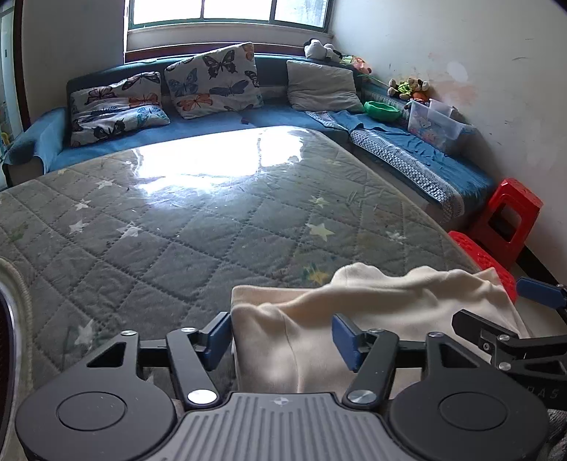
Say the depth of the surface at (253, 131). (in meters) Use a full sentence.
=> From the look of it, the surface at (253, 131) is 0.48 m from the camera.
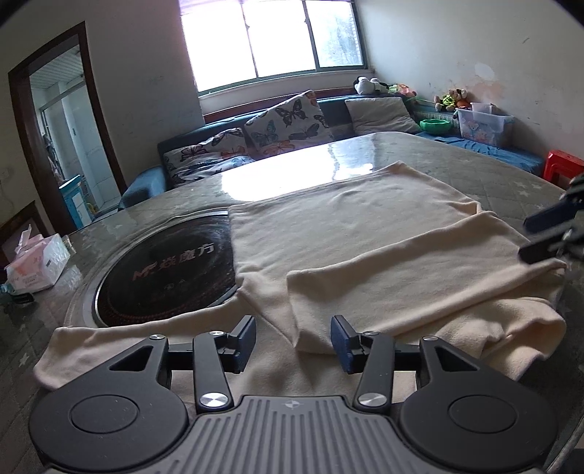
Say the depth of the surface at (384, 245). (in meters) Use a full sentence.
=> From the look of it, the surface at (384, 245) is 0.24 m from the camera.
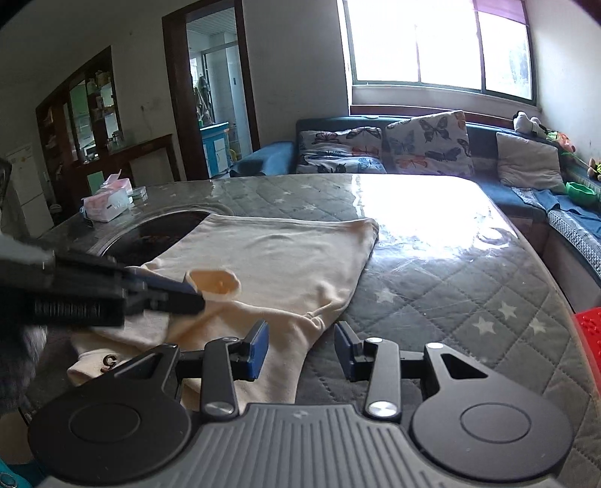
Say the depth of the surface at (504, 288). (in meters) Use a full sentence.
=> From the look of it, the surface at (504, 288) is 0.24 m from the camera.
